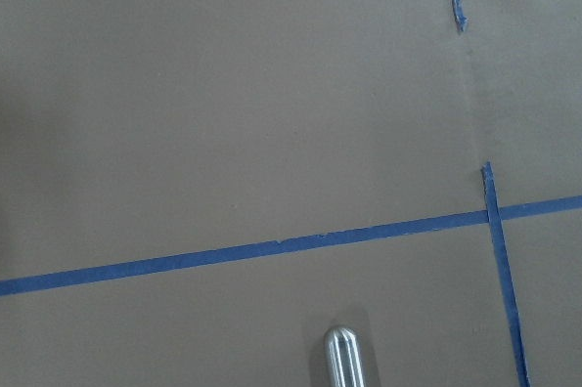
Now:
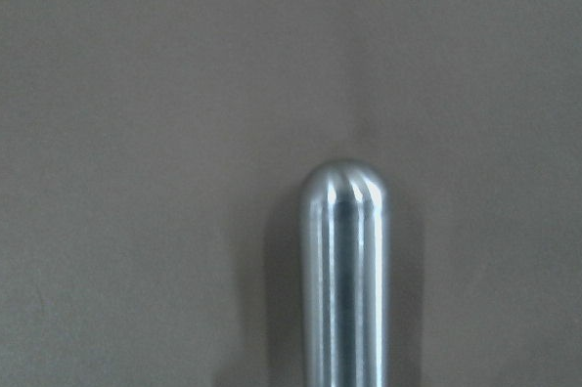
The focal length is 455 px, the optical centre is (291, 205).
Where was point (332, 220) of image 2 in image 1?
[338, 349]
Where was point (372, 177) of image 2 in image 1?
[349, 330]
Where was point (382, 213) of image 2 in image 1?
[356, 344]
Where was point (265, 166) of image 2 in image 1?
[305, 332]
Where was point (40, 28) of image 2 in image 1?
[215, 290]
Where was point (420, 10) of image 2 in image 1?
[354, 265]
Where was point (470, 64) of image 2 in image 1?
[377, 282]
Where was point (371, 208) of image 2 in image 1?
[351, 342]
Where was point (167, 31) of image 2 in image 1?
[264, 285]
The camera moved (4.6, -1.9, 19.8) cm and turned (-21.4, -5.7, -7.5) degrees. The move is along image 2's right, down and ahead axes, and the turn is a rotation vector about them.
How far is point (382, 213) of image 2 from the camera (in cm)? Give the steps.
Same point in image 1: (356, 344)
Lens distortion: small
Corrected for the turn = (356, 344) rotated by (21.4, 5.7, 7.5) degrees = (392, 181)
Shift in y = 181 - 213 = -32 px
Pixels from centre = 181 - 205 = -24 px
Depth = (focal length * move down - pixels from centre * move ahead) / shift = (455 * (-1.9) - (-24) * 19.8) / (-32) = (-864.5 - (-475.2)) / (-32) = -389.3 / (-32) = 12.2 cm
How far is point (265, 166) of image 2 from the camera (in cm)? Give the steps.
Same point in image 1: (305, 332)
Lens distortion: small
Corrected for the turn = (305, 332) rotated by (21.4, 5.7, 7.5) degrees = (345, 163)
Shift in x = 345 - 265 = 80 px
Pixels from centre = 345 - 291 = 54 px
Depth = (focal length * move right - pixels from centre * move ahead) / shift = (455 * 4.6 - 54 * 19.8) / 80 = (2093 - 1069.2) / 80 = 1023.8 / 80 = 12.8 cm
